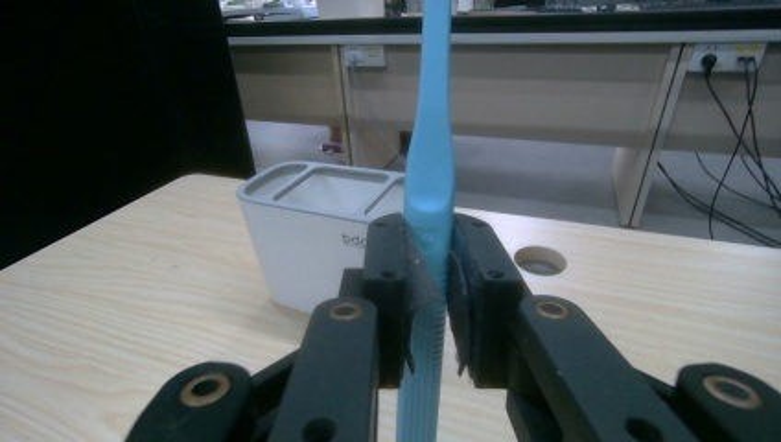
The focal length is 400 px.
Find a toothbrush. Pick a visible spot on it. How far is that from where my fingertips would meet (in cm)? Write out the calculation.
Where the fingertips would meet: at (421, 244), depth ≈ 11.2 cm
Toothbrush: at (430, 181), depth ≈ 9.5 cm
Ahead = object depth − fingertip depth = 9.5 − 11.2 = -1.7 cm
Right of the fingertips ≈ 0.1 cm
Down from the fingertips ≈ -1.6 cm
Total distance = √(ahead² + right² + down²) = √((-1.7)² + 0.1² + (-1.6)²) = 2.3 cm
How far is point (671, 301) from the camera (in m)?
0.337
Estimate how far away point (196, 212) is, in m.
0.527
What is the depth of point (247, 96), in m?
1.864
